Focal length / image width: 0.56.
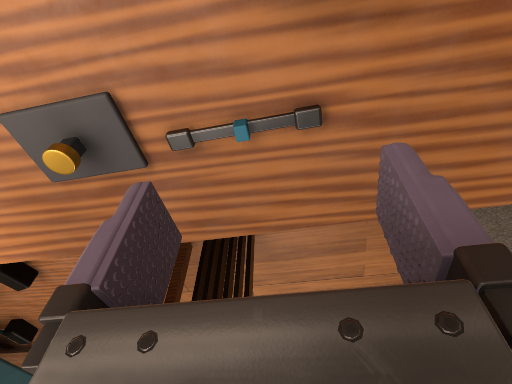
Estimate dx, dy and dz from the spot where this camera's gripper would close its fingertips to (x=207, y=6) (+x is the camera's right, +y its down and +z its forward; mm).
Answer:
(-48, -168, 130)

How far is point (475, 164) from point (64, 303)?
0.439 metres

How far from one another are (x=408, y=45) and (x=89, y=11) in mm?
298

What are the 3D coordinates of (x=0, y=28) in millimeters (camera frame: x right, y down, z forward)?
(-242, -155, 277)

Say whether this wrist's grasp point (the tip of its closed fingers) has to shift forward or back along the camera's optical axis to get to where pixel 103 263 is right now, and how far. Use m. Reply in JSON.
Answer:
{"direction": "back", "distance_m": 0.036}

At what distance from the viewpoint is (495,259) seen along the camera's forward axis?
0.220ft

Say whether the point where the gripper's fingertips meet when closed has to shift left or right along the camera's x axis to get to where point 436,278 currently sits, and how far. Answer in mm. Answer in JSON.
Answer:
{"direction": "right", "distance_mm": 44}

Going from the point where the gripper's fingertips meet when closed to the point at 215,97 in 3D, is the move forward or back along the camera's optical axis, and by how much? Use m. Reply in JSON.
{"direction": "forward", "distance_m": 0.186}

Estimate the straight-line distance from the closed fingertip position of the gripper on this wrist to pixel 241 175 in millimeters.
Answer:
258

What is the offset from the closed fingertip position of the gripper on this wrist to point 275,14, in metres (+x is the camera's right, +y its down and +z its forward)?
(0.013, -0.163, 0.133)

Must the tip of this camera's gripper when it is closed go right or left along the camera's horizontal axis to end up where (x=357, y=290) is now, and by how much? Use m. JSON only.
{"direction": "right", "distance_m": 0.017}

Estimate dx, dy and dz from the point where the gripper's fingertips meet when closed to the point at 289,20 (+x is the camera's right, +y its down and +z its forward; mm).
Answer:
(26, -159, 136)

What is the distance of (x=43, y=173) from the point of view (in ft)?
1.291

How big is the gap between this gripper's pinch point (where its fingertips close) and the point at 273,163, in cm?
24.6

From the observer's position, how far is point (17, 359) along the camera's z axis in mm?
3096

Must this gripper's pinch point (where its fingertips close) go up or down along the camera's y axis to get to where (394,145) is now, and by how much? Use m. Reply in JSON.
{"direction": "up", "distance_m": 0.020}

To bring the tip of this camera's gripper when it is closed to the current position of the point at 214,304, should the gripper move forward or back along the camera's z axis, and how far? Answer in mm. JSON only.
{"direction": "back", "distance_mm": 64}

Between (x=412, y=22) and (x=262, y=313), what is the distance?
1.001 feet

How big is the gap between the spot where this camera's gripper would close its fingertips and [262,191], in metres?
0.274

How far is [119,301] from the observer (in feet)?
0.314
